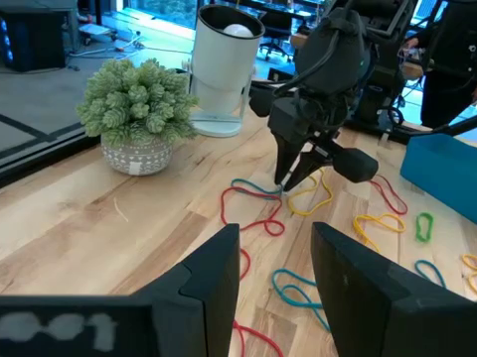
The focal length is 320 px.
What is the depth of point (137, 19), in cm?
498.1
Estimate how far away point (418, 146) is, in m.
0.540
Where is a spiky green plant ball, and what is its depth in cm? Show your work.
Location: (133, 109)
Opposite edges: (80, 103), (197, 101)
Span in pixels = √((197 − 80)² + (103 − 101)²) = 117 px
Real span ≈ 14.1 cm
Distance from the camera = focal length × real span ÷ span in pixels = 320 × 14.1 ÷ 117 = 38.6 cm
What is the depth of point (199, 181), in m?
0.448
